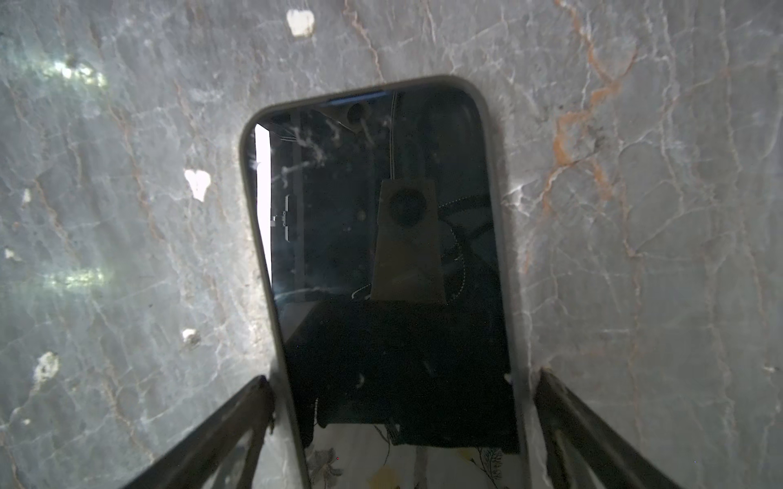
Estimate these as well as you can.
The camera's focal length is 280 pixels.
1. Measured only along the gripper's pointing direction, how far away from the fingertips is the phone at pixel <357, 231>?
0.019 m.
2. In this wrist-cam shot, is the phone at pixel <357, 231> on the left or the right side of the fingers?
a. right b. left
b
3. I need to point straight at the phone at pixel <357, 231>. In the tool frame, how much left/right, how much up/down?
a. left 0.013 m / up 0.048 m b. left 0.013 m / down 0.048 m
a
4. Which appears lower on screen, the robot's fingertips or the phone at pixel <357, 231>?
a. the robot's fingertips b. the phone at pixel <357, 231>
a
